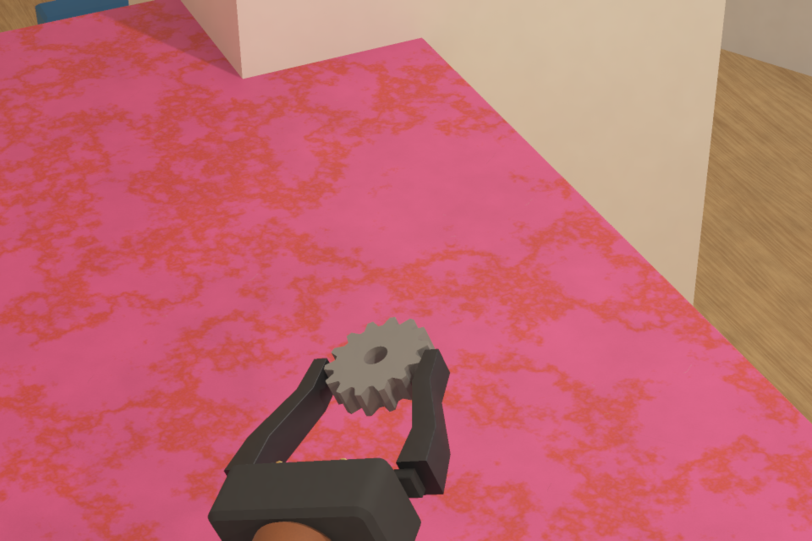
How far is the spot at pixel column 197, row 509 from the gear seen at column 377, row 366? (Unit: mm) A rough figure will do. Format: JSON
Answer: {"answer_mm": 193}
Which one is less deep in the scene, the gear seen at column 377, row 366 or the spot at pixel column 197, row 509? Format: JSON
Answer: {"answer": "gear seen at column 377, row 366"}
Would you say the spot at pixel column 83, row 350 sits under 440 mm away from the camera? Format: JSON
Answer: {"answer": false}
